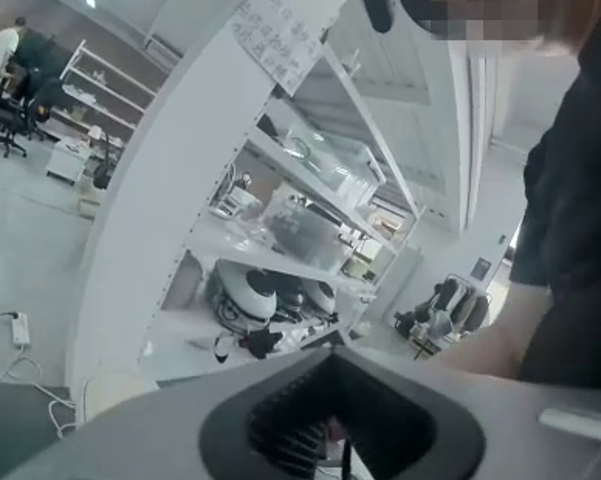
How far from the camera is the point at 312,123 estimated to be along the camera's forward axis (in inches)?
61.71

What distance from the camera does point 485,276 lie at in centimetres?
417.6

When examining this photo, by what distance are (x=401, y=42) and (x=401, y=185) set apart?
1315 mm

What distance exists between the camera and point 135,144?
0.477m

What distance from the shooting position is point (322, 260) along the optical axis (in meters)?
1.463

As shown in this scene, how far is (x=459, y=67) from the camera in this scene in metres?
1.255

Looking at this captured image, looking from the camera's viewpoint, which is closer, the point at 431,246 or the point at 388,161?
the point at 388,161

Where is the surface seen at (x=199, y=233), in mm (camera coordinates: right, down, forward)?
(-381, -26, 849)

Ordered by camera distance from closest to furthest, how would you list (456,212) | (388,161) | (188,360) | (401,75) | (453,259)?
(188,360) → (388,161) → (401,75) → (456,212) → (453,259)

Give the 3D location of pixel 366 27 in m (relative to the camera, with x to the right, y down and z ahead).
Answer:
(0.547, -1.921, 1.601)

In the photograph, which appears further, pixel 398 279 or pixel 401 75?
pixel 398 279

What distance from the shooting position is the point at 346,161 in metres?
1.257

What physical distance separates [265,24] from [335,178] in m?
0.873

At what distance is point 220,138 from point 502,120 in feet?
18.569

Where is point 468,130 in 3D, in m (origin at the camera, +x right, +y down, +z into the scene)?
(1.766, -1.175, 1.979)

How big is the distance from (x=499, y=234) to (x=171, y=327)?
232.26 inches

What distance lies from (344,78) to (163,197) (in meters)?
0.836

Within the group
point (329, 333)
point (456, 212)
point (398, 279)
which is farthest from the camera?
point (398, 279)

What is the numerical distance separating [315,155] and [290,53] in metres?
0.743

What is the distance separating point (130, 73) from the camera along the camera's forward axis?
3.882 m

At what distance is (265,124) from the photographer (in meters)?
0.819

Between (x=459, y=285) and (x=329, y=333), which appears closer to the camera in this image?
(x=329, y=333)

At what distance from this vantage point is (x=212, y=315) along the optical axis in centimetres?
111.7
